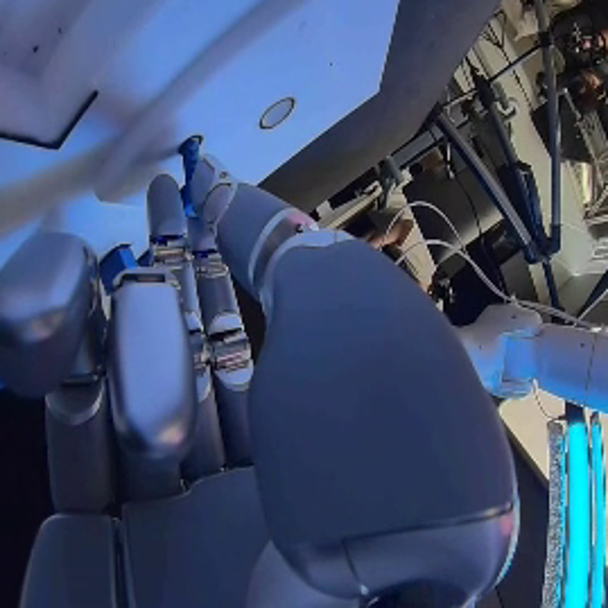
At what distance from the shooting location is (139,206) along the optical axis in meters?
0.140

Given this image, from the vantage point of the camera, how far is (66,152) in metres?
0.078

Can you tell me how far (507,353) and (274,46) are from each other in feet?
1.503

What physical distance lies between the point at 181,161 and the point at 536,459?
2427 mm

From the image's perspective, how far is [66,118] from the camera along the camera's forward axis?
0.051 metres

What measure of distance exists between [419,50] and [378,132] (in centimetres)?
17.4

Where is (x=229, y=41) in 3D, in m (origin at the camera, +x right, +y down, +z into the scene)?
(-0.024, -0.071, 0.086)

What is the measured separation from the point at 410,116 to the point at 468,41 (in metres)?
0.161

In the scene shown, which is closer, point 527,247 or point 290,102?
point 290,102

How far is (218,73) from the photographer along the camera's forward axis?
0.308ft

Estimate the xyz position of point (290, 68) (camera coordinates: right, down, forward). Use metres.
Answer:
(-0.005, -0.087, 0.124)

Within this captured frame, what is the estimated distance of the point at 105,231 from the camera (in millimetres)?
135

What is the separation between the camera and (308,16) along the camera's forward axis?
99 mm

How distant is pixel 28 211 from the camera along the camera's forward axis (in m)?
0.084

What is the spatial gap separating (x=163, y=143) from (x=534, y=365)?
0.514 metres

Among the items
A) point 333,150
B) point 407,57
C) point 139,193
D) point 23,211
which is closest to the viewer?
point 23,211

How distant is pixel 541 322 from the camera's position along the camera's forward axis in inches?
16.21

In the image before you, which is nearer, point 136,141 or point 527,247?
point 136,141

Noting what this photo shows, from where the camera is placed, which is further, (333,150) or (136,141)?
(333,150)

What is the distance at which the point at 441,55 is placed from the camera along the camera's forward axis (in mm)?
246

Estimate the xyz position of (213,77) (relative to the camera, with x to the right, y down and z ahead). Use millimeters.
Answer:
(-32, -65, 94)

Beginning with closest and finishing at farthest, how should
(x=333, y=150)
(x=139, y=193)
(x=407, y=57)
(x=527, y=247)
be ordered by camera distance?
(x=139, y=193), (x=407, y=57), (x=333, y=150), (x=527, y=247)

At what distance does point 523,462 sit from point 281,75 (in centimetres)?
241.2
